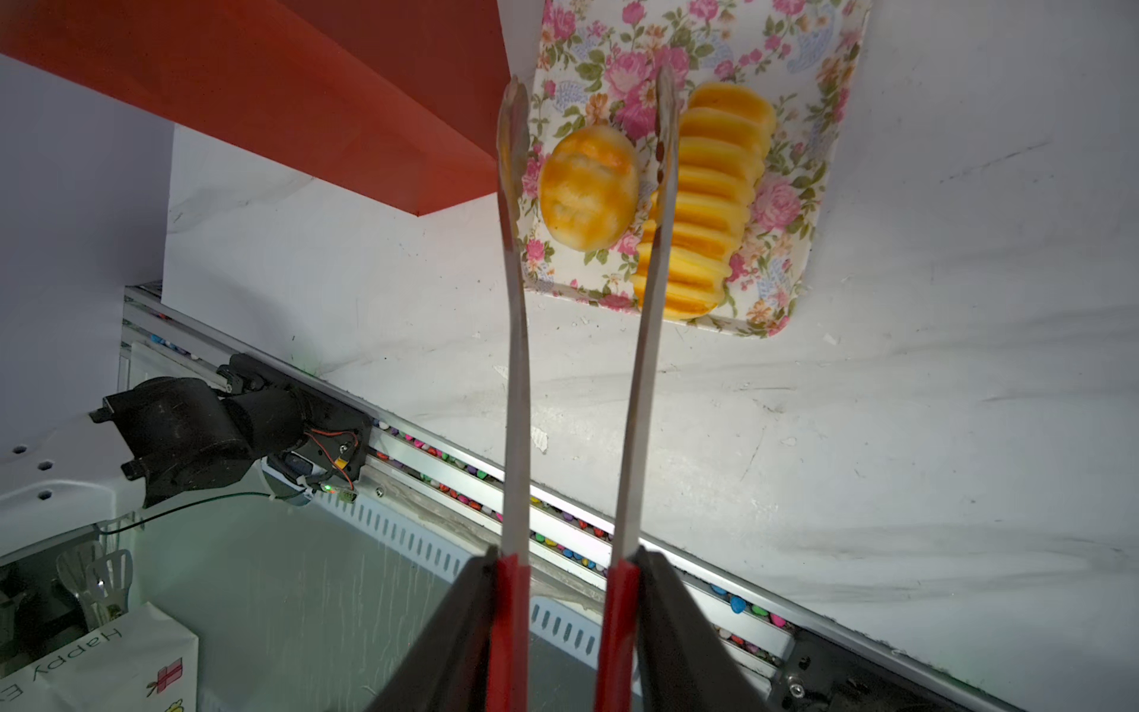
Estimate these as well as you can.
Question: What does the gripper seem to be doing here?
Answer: Reaching for bread-like items

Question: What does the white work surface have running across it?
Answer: It has faint grey streaks, like marble veining.

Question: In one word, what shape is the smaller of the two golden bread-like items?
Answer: Oval

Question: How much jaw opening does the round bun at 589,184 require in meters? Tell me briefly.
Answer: Looks like 0.071 m.

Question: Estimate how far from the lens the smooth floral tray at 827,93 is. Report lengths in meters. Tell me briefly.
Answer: Depth: 0.263 m.

